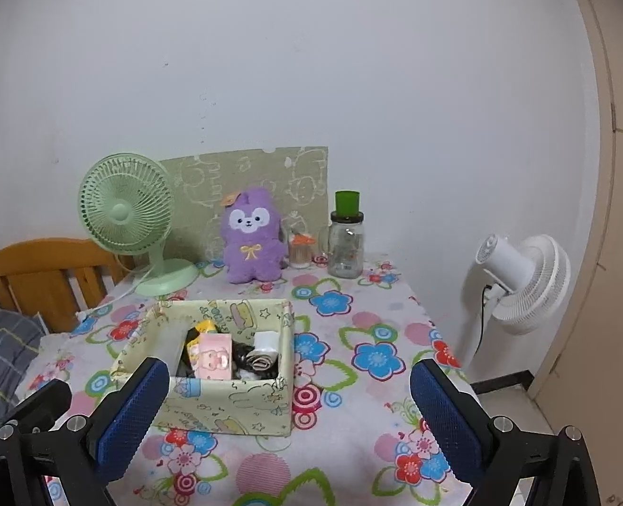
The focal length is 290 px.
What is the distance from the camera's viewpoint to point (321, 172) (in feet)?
2.269

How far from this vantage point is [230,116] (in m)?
0.624

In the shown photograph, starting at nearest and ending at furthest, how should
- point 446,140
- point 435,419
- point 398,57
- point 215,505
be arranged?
point 435,419 → point 215,505 → point 398,57 → point 446,140

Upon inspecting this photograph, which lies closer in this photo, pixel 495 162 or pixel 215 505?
pixel 215 505

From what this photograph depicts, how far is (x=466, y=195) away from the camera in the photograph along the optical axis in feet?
2.395

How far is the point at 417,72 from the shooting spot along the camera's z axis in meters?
0.603

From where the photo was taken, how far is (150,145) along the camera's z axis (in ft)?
2.053

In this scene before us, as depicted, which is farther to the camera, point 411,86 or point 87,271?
point 87,271

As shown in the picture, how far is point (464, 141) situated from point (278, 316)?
2.200ft

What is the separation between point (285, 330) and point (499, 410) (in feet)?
4.210

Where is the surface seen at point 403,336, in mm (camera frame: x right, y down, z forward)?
(154, 134, 451)

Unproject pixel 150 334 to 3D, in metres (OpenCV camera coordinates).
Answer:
(-0.211, 0.105, 0.332)

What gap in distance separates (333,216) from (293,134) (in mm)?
225

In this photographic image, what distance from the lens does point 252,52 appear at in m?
0.566

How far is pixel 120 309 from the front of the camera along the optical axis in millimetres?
525

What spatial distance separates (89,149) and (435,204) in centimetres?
96.4

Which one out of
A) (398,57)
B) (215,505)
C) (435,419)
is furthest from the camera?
(398,57)

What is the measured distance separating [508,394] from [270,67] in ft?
5.250

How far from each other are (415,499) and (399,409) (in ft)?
0.409

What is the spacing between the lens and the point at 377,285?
610mm

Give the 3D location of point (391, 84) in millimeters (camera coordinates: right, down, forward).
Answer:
(202, -418, 616)

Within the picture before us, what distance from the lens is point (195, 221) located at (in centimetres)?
71.3

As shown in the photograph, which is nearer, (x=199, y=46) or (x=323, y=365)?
(x=323, y=365)
